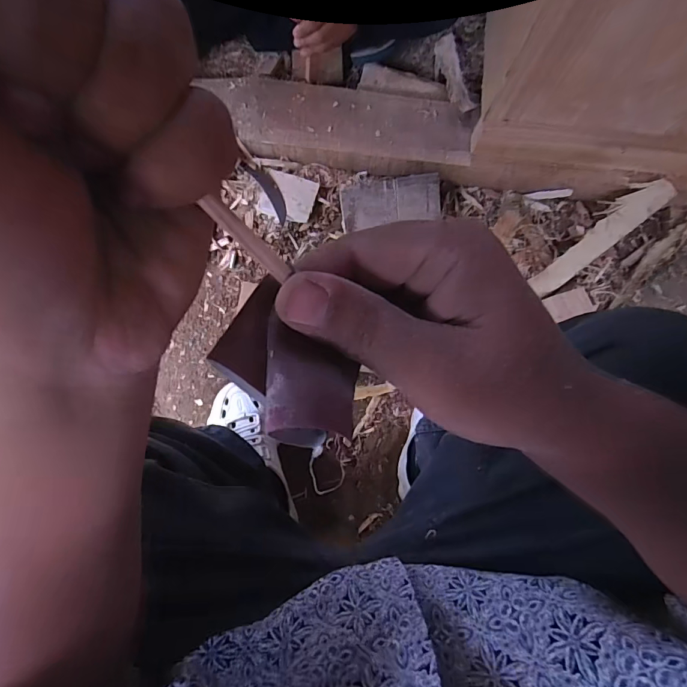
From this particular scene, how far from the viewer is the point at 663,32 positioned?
0.496m

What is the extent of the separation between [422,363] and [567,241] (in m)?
0.755

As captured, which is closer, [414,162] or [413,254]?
[413,254]

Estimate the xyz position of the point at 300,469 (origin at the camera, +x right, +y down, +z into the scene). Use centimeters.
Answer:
(-7.0, 20.4, 69.7)

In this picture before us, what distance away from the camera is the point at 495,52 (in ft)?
2.084

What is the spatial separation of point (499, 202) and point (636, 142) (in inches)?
8.42

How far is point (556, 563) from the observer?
0.295 m

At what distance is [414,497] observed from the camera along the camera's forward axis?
0.426 metres

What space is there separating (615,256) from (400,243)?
0.783 metres

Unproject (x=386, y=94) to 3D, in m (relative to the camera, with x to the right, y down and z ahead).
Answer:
(0.077, -0.448, 0.772)

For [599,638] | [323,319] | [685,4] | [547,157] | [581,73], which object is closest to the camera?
[323,319]

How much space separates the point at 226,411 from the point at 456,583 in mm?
468

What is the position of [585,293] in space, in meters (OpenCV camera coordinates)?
(0.414, -0.085, 0.738)

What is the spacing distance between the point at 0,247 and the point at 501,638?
0.296 meters

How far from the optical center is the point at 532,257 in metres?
0.757

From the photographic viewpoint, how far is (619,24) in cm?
49.2

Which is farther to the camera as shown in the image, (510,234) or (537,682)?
(510,234)

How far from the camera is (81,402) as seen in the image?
133 millimetres

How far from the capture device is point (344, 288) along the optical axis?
0.137m

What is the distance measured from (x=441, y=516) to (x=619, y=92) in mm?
620

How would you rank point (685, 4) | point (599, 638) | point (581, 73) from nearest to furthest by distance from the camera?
point (599, 638)
point (685, 4)
point (581, 73)

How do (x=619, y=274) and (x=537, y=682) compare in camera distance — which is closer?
(x=537, y=682)

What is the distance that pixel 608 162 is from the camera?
71.3 centimetres
